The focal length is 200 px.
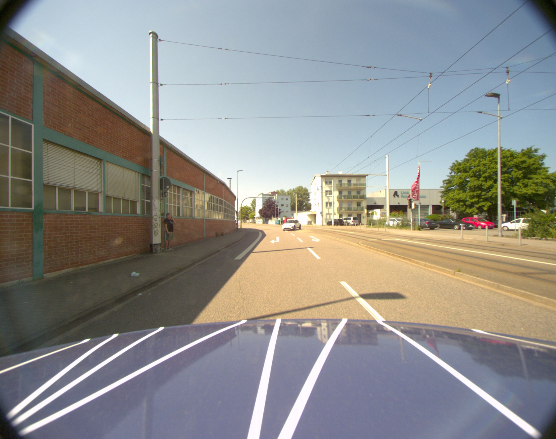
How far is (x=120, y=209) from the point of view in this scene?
23.5 ft

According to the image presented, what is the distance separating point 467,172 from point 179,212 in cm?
4106

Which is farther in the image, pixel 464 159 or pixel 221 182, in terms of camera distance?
pixel 464 159

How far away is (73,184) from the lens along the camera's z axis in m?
5.42

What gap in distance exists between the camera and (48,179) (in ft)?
15.8

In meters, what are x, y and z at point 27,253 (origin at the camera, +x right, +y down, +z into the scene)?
(-5.62, 0.72, 4.36)

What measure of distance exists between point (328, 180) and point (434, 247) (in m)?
38.3

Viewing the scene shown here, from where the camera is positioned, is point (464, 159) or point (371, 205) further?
point (371, 205)

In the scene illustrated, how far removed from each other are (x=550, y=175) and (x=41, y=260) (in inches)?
1769

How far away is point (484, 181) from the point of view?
27.3 metres

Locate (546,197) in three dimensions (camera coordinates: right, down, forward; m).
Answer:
(35.13, -3.18, 25.62)

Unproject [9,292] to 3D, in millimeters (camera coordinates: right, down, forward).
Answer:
(-5615, 1483, 4072)

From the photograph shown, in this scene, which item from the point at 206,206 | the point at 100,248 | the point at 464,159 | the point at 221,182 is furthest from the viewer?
the point at 464,159

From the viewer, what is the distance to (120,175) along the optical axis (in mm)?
7017

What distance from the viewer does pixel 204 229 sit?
14.4 m

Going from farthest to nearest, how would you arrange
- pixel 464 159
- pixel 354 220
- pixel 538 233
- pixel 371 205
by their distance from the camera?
pixel 371 205 > pixel 354 220 > pixel 464 159 > pixel 538 233

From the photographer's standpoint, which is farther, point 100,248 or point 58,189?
point 100,248

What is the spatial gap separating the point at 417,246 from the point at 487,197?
28846 millimetres

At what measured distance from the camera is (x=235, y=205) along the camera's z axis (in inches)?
1161

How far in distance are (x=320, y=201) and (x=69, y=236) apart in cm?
4439

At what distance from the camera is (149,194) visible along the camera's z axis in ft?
26.0

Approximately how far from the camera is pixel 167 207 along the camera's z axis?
981cm

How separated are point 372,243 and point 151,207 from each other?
1189 cm
